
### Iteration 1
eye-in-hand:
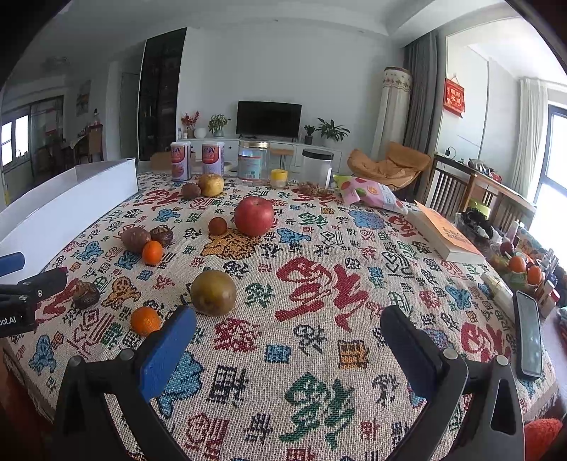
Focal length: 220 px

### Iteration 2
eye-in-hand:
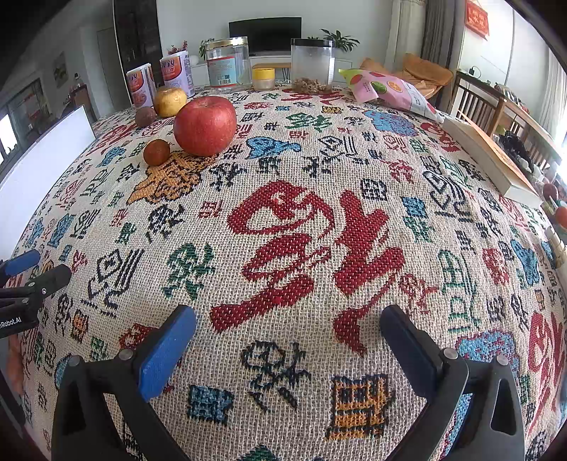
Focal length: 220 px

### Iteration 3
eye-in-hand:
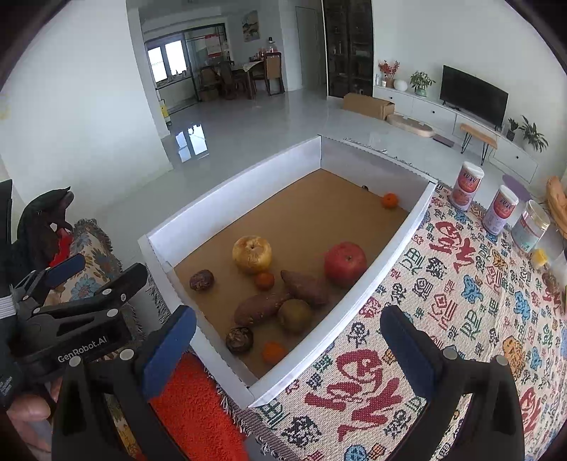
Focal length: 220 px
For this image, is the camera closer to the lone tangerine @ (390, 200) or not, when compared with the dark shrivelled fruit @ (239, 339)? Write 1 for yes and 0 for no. 0
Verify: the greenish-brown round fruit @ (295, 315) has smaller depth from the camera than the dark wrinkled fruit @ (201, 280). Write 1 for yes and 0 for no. 1
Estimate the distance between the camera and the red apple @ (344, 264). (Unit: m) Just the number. 0.30
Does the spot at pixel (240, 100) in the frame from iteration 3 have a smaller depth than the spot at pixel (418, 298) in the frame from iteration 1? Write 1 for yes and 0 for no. 0
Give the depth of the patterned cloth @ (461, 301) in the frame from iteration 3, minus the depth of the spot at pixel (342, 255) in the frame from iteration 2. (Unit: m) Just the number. 0.15
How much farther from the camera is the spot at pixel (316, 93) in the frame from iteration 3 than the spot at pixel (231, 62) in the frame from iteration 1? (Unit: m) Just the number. 1.01
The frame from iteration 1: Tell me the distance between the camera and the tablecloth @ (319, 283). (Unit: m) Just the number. 0.27
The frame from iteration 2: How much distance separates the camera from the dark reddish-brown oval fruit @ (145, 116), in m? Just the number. 0.26
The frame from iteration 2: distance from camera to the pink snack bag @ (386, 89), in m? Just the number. 0.28
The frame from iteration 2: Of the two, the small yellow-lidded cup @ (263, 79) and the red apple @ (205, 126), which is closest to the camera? red apple
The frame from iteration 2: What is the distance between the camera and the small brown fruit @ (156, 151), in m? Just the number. 0.18
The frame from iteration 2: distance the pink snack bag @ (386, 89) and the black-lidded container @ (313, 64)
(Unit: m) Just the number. 0.14
